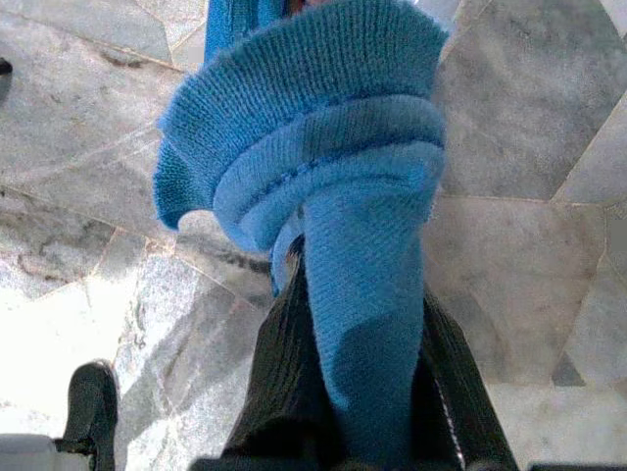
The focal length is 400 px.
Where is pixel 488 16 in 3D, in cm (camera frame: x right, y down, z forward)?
(33.5, -41.5, 75.5)

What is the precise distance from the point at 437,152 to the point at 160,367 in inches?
25.90

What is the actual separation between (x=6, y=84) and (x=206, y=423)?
0.69 metres

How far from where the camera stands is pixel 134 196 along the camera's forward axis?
0.67m

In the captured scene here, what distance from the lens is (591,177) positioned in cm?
71.5

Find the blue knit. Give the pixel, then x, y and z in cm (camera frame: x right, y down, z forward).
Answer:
(323, 167), at (0.2, -1.1, 7.0)

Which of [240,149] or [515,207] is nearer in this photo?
[240,149]

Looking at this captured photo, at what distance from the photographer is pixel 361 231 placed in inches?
2.39

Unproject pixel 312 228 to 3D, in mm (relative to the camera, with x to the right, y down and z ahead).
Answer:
(0, -1, 65)

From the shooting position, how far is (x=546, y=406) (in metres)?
0.66

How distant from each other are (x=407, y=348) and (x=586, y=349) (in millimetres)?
789

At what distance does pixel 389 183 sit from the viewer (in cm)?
6.5

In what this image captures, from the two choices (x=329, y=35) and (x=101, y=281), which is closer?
(x=329, y=35)

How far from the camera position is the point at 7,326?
0.63 metres

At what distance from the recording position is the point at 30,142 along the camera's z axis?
68.9cm

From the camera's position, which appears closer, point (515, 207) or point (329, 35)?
point (329, 35)

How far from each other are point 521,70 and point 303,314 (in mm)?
842

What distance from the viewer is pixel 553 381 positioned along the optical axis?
26.26 inches
